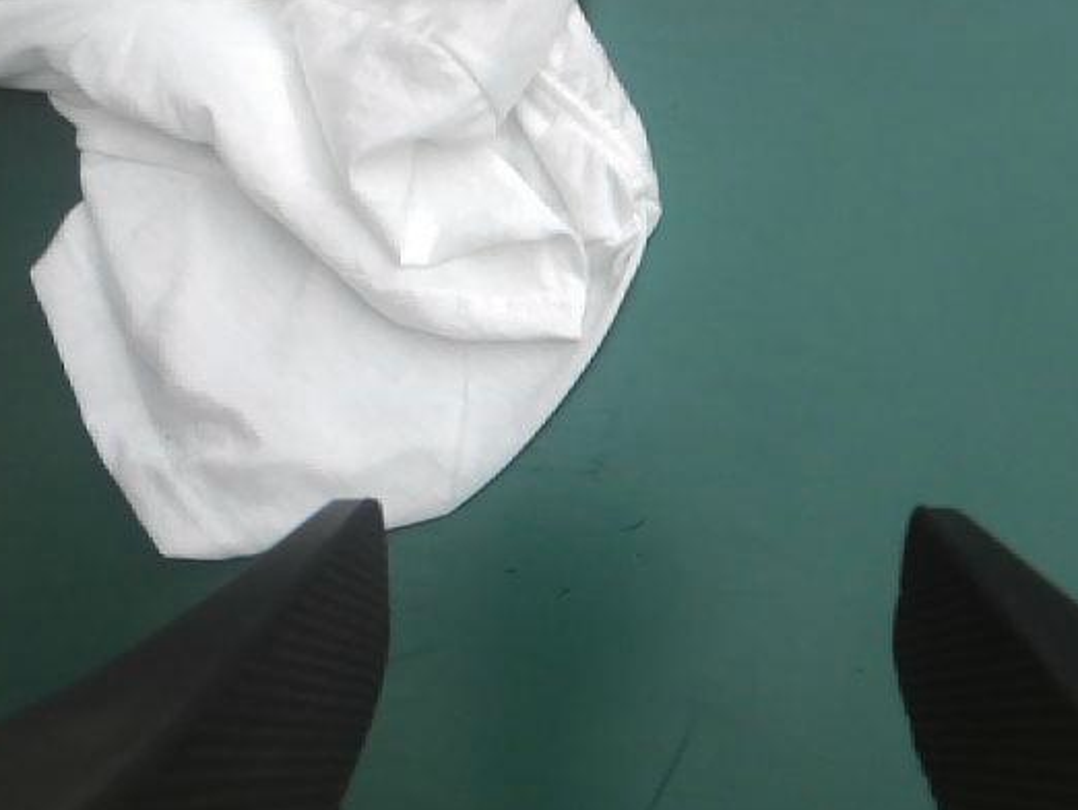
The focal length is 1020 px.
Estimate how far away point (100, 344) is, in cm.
34.0
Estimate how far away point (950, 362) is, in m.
0.37
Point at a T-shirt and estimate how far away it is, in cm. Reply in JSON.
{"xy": [325, 189], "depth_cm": 34.5}
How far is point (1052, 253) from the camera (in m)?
0.38
